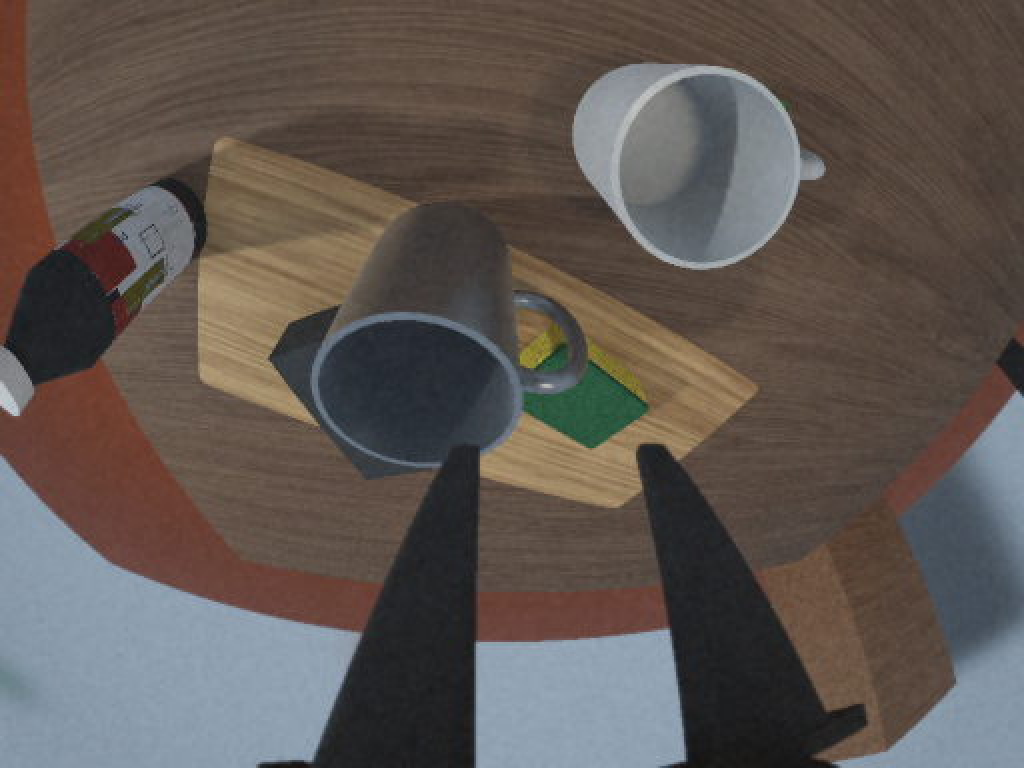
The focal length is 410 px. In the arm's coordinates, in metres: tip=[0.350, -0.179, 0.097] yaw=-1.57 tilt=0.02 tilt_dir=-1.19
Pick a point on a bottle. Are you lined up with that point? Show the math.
Bottle: pixel (97, 287)
Where the gripper would land: (521, 218)
Error right in the image ≈ -0.203 m
Error up in the image ≈ 0.029 m (as if seen from straight overhead; perspective puts the point's pixel below the landing spot)
Image right, in the arm's axes = (cos(yaw), sin(yaw)) = (cos(-1.57), sin(-1.57)) = (0.001, -1.000)
Image up, in the arm's axes = (-sin(yaw), cos(yaw)) = (1.000, 0.001)
Move = error right · image right + error up · image up = -0.203 · (0.001, -1.000) + 0.029 · (1.000, 0.001) = (0.029, 0.203) m
Target = tip + move = (0.350, -0.179) + (0.029, 0.203) = (0.379, 0.024) m
Length of the move = √(0.029² + 0.203²) = 0.205 m
Lined up (within 0.02 m)? 0.205 ≥ 0.02, so no
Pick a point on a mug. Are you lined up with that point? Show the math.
Mug: pixel (429, 367)
Where the gripper would land: (521, 218)
Error right in the image ≈ -0.052 m
Error up in the image ≈ -0.070 m
Image right, in the arm's axes = (cos(yaw), sin(yaw)) = (cos(-1.57), sin(-1.57)) = (0.001, -1.000)
Image up, in the arm's axes = (-sin(yaw), cos(yaw)) = (1.000, 0.001)
Move = error right · image right + error up · image up = -0.052 · (0.001, -1.000) + (-0.070) · (1.000, 0.001) = (-0.070, 0.052) m
Target = tip + move = (0.350, -0.179) + (-0.070, 0.052) = (0.280, -0.127) m
Length of the move = √((-0.070)² + 0.052²) = 0.087 m
Lined up (within 0.02 m)? 0.087 ≥ 0.02, so no
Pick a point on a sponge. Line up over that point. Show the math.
Sponge: pixel (591, 399)
Where the gripper would land: (521, 218)
Error right in the image ≈ 0.051 m
Error up in the image ≈ -0.112 m
Image right, in the arm's axes = (cos(yaw), sin(yaw)) = (cos(-1.57), sin(-1.57)) = (0.001, -1.000)
Image up, in the arm's axes = (-sin(yaw), cos(yaw)) = (1.000, 0.001)
Move = error right · image right + error up · image up = 0.051 · (0.001, -1.000) + (-0.112) · (1.000, 0.001) = (-0.112, -0.051) m
Target = tip + move = (0.350, -0.179) + (-0.112, -0.051) = (0.238, -0.230) m
Length of the move = √((-0.112)² + (-0.051)²) = 0.123 m
Lined up to begin with (within 0.02 m)? 0.123 ≥ 0.02, so no
